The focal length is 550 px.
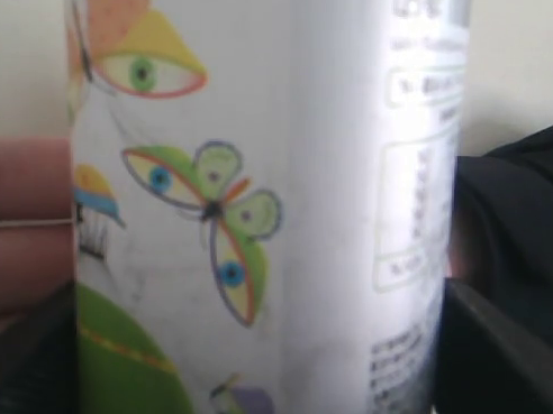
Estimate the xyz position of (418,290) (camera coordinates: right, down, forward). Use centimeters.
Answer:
(2.1, 1.2, 8.4)

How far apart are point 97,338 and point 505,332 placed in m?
0.066

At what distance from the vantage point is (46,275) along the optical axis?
0.388 ft

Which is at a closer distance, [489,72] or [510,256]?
[510,256]

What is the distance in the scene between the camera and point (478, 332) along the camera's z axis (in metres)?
0.096

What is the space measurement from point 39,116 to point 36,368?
0.116 meters

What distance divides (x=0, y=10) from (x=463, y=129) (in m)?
0.217

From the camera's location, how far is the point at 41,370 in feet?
0.283

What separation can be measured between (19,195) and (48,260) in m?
0.015

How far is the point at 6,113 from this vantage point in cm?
17.4

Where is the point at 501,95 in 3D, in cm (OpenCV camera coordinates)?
(12.2, -6.0, 30.0)

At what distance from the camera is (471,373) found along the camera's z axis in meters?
0.099

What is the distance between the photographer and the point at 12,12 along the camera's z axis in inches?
6.85

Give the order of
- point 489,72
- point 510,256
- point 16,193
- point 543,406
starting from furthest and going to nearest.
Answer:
point 489,72, point 510,256, point 16,193, point 543,406

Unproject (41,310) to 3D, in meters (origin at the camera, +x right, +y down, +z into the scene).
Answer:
(-0.040, 0.018, 0.097)

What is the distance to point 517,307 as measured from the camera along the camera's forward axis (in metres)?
0.172

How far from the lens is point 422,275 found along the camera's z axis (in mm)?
83

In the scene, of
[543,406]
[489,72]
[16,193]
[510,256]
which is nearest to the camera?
[543,406]

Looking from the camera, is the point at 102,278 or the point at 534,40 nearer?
the point at 102,278

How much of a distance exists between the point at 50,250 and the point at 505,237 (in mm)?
133

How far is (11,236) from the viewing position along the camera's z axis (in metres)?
0.119

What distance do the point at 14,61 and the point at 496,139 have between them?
0.236 m

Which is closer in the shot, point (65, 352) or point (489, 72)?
point (65, 352)
